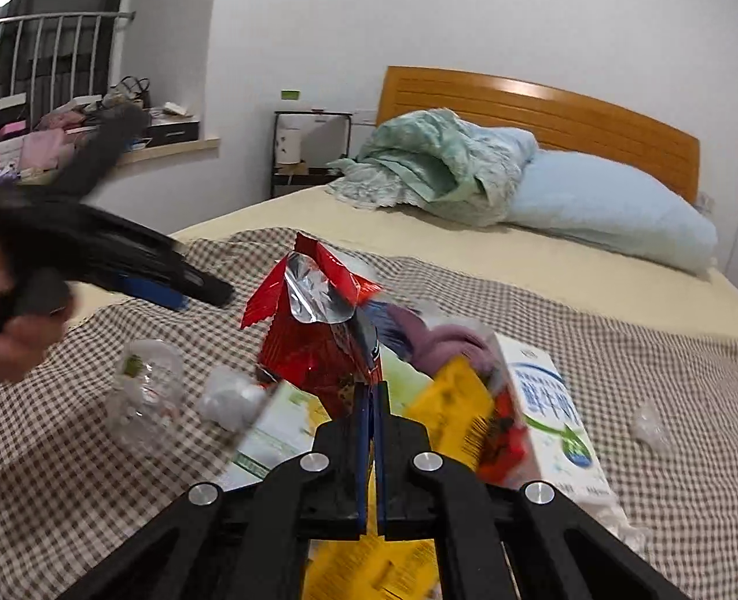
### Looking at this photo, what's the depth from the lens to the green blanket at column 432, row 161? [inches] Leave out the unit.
36.6

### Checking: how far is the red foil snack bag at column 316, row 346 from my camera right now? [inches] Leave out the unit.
5.1

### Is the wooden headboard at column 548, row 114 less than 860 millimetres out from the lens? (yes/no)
no

